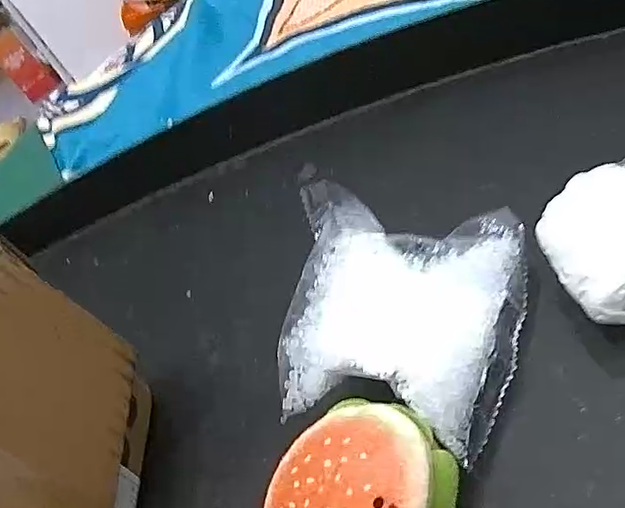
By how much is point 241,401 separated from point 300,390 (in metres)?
0.05

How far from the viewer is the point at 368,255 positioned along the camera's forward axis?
0.654ft

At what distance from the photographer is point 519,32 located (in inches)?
10.72

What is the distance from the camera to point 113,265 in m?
0.34

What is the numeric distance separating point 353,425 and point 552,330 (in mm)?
76

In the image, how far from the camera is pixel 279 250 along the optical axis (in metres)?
0.28

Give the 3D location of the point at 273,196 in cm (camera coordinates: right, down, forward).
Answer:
(-1.8, -2.6, 30.1)

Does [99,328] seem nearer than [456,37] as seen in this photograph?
Yes

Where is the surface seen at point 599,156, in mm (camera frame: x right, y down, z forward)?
(102, -38, 224)

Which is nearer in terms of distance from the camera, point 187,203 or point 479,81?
point 479,81

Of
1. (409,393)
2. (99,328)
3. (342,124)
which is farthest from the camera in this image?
(342,124)

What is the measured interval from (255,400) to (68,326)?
70 millimetres

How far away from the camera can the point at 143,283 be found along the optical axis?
0.31 m

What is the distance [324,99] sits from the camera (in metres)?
0.31

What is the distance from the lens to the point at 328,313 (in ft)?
0.64

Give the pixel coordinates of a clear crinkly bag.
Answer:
[410,304]

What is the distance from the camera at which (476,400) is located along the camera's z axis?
0.18 metres
